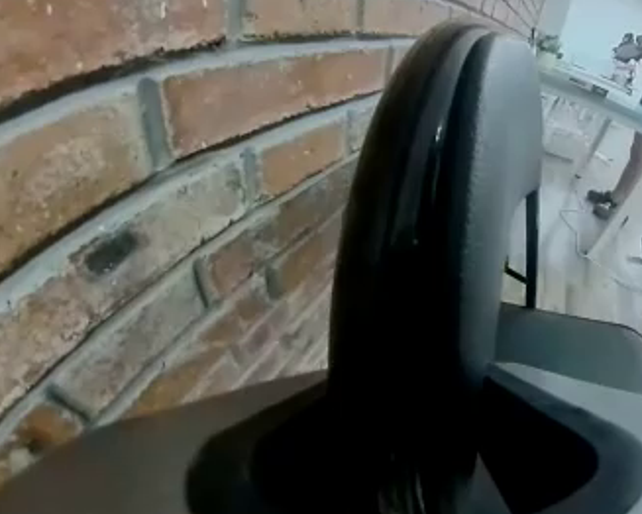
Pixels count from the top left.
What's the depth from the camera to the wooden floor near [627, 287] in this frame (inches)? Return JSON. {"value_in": 38.4}
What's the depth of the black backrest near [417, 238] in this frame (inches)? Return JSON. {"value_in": 2.9}
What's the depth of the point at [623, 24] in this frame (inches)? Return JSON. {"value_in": 61.7}
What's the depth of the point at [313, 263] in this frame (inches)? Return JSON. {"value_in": 13.8}
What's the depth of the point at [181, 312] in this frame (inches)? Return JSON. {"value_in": 8.6}
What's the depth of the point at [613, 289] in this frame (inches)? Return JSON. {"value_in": 38.5}
